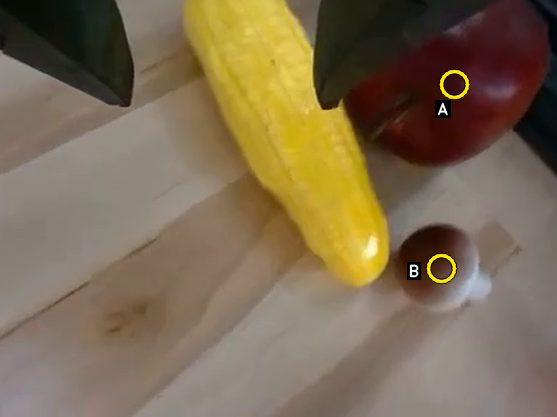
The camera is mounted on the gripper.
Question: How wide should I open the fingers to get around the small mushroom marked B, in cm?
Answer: 2.8cm.

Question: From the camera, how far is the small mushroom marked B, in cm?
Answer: 14.8cm.

